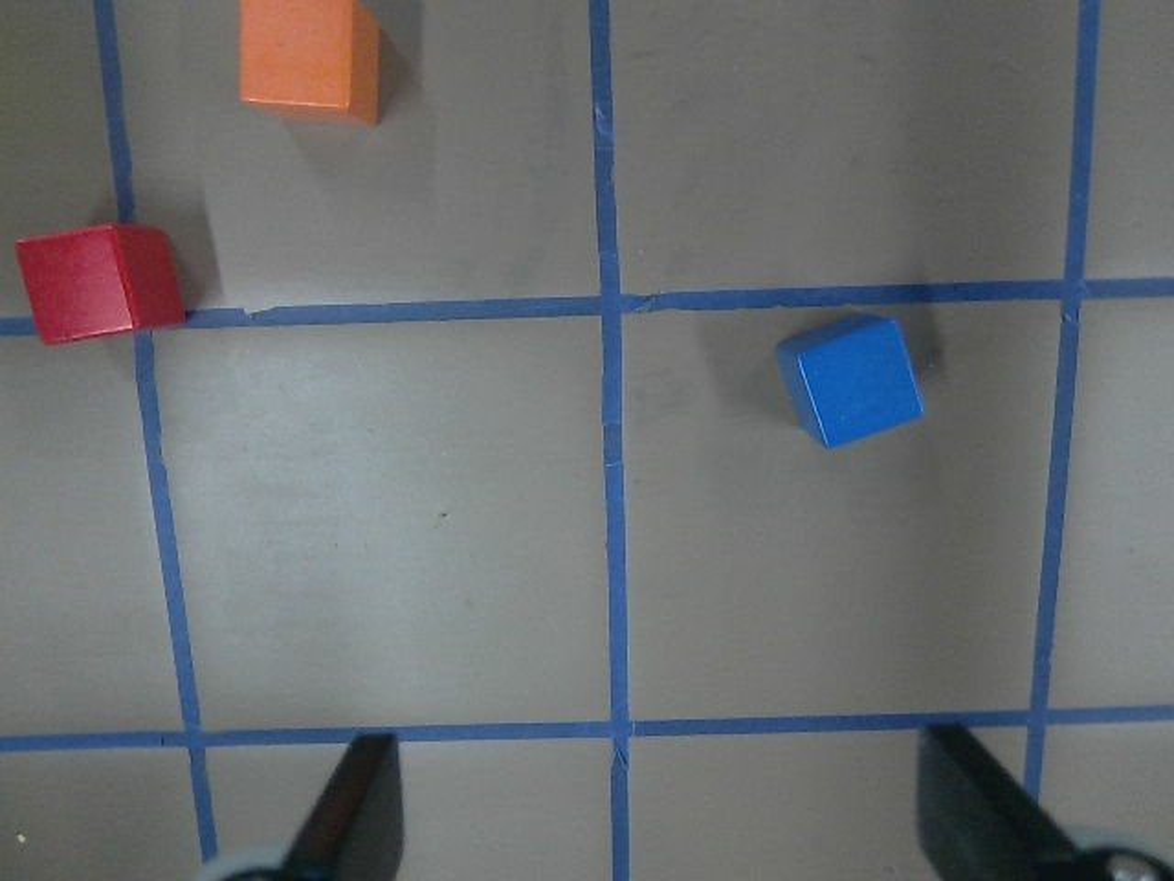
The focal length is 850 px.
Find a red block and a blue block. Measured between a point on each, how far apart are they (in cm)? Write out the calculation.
Red block: at (99, 279), depth ≈ 39.2 cm
Blue block: at (850, 377), depth ≈ 39.7 cm
Offset across the image ≈ 35.0 cm
Depth offset = 39.7 - 39.2 = 0.5 cm
Total distance = sqrt(offset across the image^2 + depth offset^2) = sqrt(35.0^2 + 0.5^2) = 35.0 cm
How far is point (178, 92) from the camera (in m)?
0.423
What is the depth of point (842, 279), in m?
0.439
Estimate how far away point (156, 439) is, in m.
0.458
